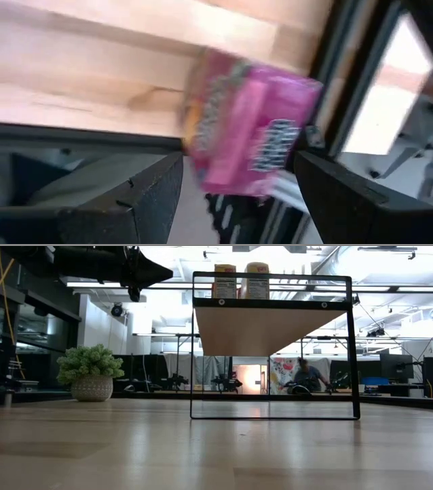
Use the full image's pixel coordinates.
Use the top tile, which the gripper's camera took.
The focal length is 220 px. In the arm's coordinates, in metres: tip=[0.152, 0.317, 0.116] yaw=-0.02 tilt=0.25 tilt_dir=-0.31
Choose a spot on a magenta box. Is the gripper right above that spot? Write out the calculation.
Magenta box: at (247, 124)
Where the gripper would land: (240, 159)
Gap right in the image: about 0.003 m
Gap up in the image: about 0.019 m
Image right, in the arm's axes = (cos(yaw), sin(yaw)) = (cos(-0.02), sin(-0.02)) = (1.000, -0.020)
Image up, in the arm's axes = (-sin(yaw), cos(yaw)) = (0.020, 1.000)
Move = gap right * image right + gap up * image up = 0.003 * (1.000, -0.020) + 0.019 * (0.020, 1.000) = (0.003, 0.019) m
Target = tip + move = (0.152, 0.317) + (0.003, 0.019) = (0.155, 0.336) m
Distance to move = sqrt(0.003^2 + 0.019^2) = 0.019 m
Lined up (within 0.02 m)? 0.019 < 0.02, so yes
